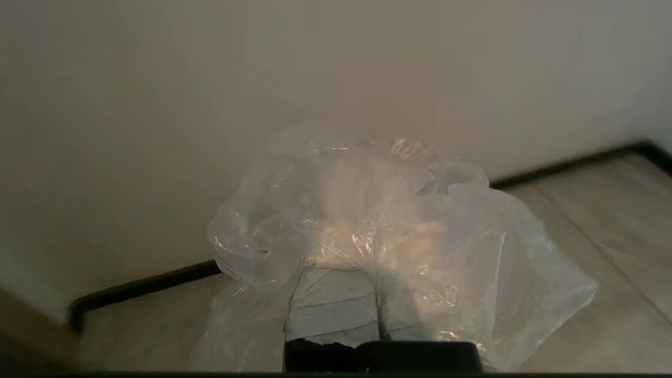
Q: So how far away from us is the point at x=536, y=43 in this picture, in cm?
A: 70.3 cm
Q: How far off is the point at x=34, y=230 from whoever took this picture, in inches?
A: 25.5 in
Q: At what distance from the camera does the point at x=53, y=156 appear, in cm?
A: 56.4 cm
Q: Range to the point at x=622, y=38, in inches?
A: 30.0 in
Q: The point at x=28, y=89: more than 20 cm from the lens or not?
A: yes
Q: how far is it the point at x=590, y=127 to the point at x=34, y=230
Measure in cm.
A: 127.4 cm
